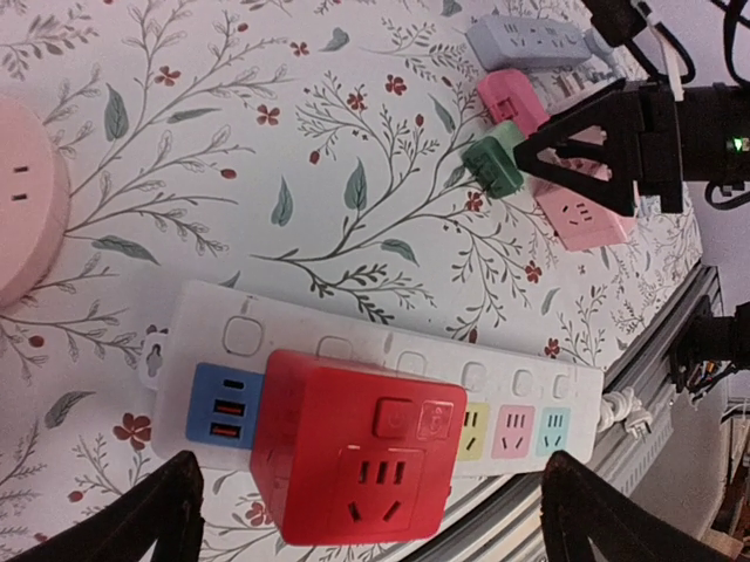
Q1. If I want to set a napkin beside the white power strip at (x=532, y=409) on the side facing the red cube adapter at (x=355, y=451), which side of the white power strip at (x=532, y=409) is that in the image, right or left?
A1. left

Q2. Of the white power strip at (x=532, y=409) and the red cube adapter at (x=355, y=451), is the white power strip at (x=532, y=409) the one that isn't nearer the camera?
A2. yes

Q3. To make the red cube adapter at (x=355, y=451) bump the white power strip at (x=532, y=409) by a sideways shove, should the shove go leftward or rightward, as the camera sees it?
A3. rightward

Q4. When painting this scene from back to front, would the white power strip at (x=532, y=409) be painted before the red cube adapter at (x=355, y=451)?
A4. yes

